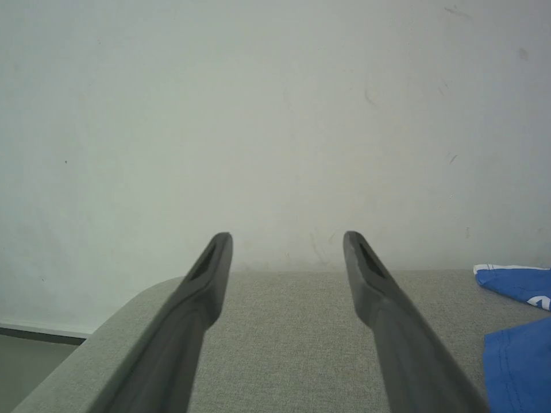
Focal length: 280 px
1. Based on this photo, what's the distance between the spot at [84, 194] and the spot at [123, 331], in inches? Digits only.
15
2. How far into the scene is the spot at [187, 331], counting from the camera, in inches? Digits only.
3
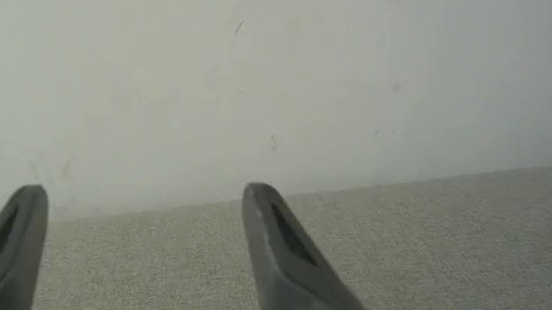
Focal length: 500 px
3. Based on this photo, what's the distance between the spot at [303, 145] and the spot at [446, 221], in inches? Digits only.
7
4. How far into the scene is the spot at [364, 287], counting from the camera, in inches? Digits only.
12
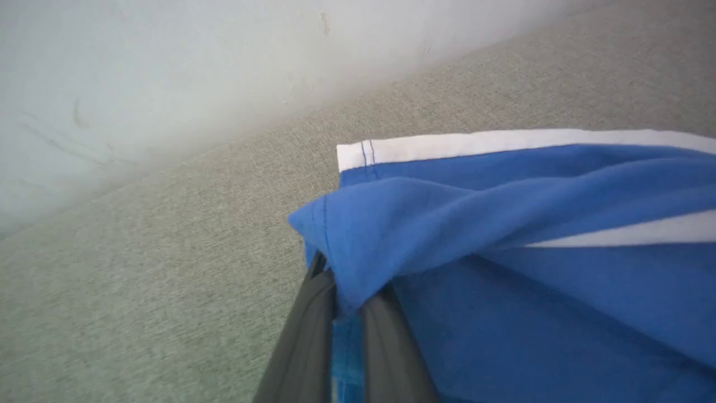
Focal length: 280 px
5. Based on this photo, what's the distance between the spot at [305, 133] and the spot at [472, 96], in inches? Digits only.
5
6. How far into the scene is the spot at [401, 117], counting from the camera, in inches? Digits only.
8
